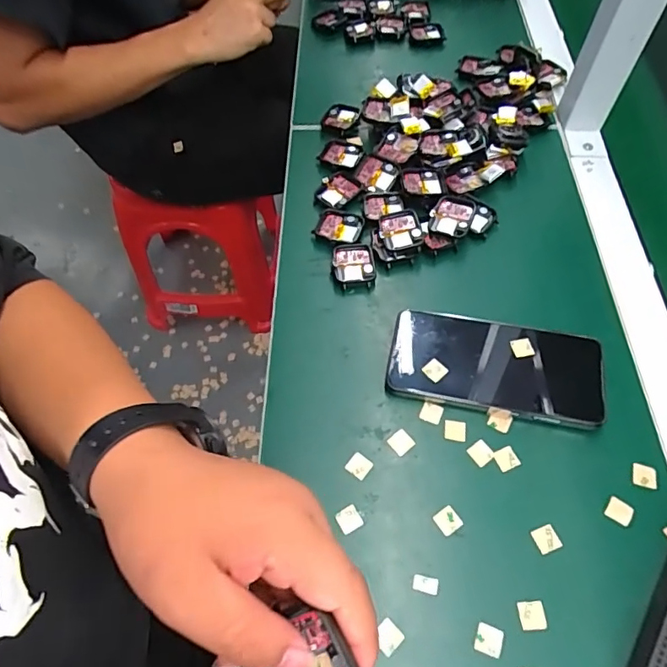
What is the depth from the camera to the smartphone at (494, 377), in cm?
40.1
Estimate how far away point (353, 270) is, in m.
0.457
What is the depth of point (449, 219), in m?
0.462
